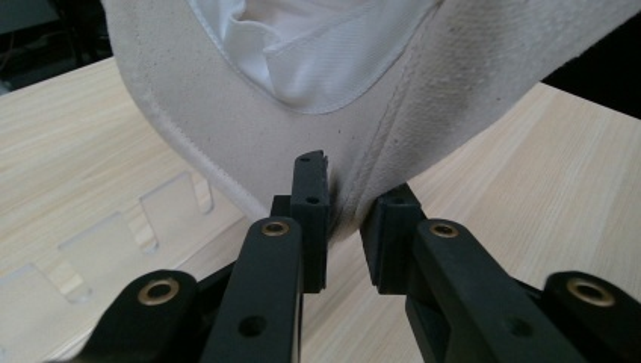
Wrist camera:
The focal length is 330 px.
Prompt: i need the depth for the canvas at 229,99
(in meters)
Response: It's 0.188 meters away.

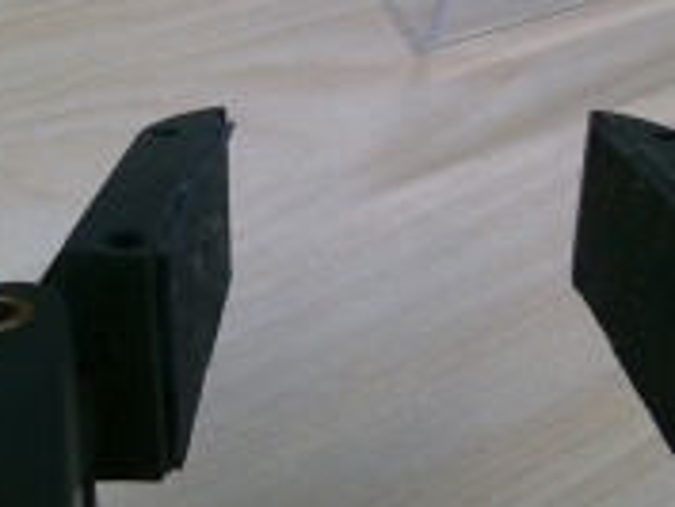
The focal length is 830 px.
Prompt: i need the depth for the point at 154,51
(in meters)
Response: It's 0.185 meters away.

